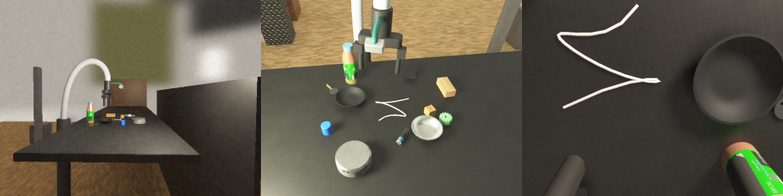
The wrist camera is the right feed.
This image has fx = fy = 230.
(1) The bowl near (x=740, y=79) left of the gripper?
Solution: no
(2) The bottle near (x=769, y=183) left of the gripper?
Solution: no
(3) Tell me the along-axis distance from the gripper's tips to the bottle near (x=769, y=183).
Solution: approx. 1.7 inches
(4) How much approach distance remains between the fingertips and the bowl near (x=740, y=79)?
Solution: approx. 4.3 inches
